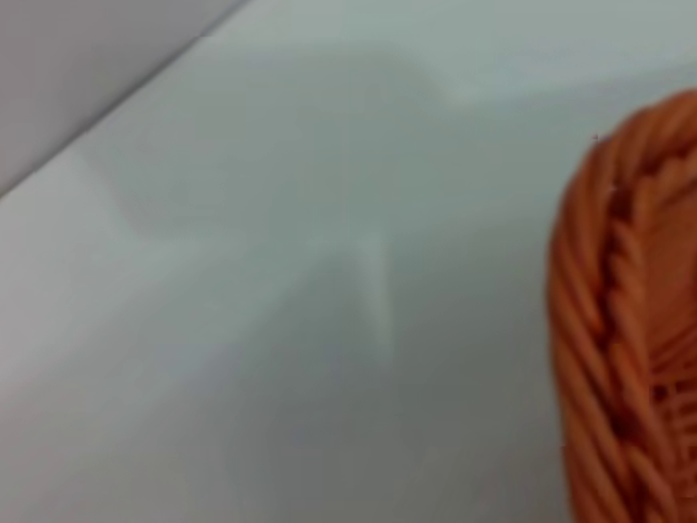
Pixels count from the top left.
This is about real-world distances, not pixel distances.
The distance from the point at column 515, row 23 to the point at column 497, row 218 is 5.6 centimeters.
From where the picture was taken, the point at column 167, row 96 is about 27.2 centimeters away.
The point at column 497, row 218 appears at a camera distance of 25.8 centimeters.
